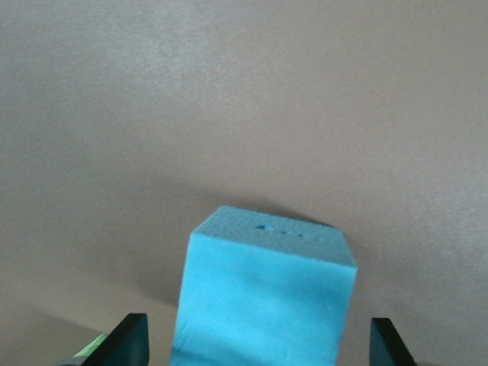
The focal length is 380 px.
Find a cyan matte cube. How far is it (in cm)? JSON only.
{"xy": [267, 279], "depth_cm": 13.4}
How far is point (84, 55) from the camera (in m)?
0.180
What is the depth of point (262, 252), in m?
0.133
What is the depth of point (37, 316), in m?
0.199
